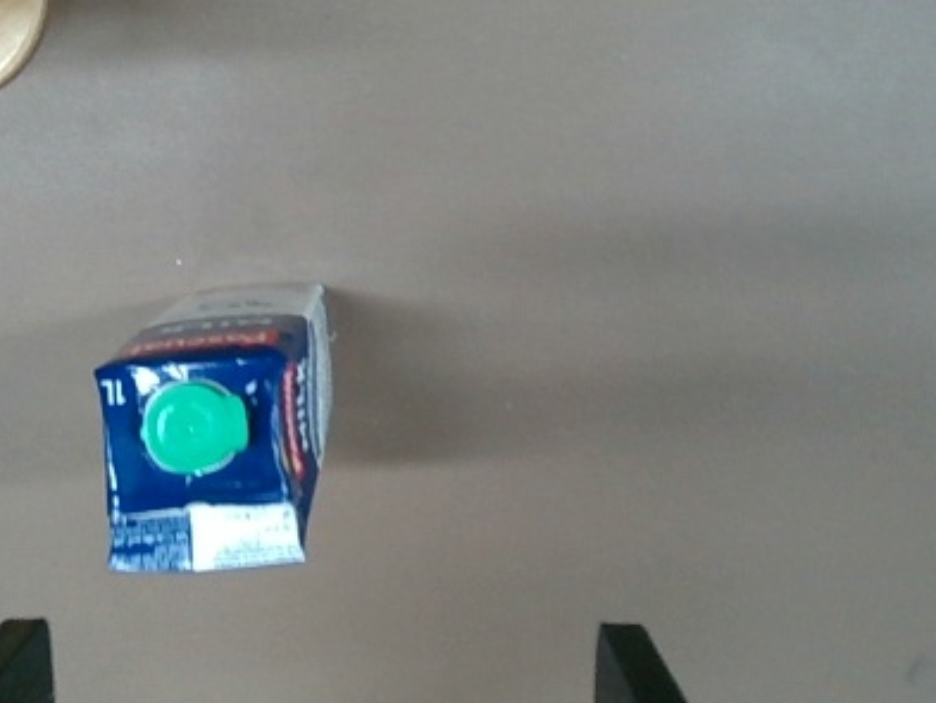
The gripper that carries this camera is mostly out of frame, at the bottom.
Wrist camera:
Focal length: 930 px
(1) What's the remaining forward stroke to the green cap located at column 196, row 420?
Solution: About 15 cm
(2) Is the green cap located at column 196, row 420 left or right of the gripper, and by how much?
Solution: Left: 5 cm
